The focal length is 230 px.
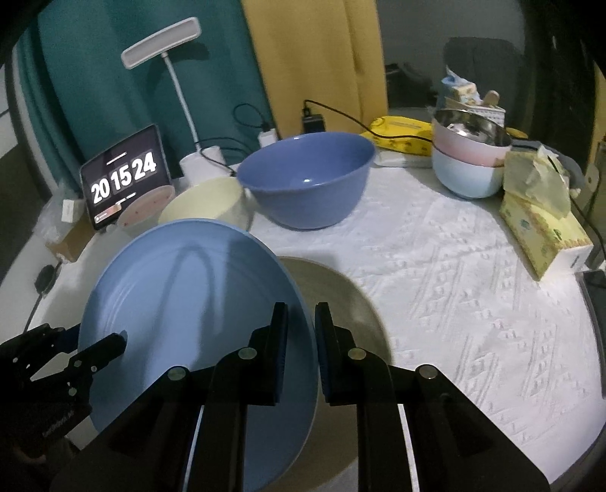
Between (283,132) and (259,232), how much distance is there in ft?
0.794

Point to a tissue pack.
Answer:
(542,227)

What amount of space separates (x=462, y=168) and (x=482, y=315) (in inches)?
6.78

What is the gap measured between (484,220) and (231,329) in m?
0.304

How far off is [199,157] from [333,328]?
428mm

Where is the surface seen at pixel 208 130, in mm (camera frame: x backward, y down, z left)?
(-413, -243, 190)

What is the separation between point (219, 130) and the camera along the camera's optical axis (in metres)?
0.422

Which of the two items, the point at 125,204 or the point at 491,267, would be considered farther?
the point at 125,204

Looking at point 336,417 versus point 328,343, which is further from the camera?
point 336,417

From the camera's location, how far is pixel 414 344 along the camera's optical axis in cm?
15.7

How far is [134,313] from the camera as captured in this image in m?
0.145

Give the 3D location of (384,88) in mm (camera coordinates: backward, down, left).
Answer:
(-342, -297, -158)

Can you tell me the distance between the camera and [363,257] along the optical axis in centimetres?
23.5

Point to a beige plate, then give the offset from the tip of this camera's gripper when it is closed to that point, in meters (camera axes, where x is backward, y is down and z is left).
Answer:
[341, 303], offset (-0.046, 0.007, -0.031)

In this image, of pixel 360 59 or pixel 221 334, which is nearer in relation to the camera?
pixel 221 334

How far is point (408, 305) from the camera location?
183 millimetres

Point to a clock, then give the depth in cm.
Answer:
(125, 178), 40.0 cm

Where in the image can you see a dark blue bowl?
(307, 182)

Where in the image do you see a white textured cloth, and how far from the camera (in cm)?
(474, 295), 16.7 cm

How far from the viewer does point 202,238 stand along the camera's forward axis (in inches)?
6.18

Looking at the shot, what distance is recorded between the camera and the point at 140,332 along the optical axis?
139mm

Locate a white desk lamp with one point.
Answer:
[163,42]

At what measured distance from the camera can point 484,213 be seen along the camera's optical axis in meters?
0.235
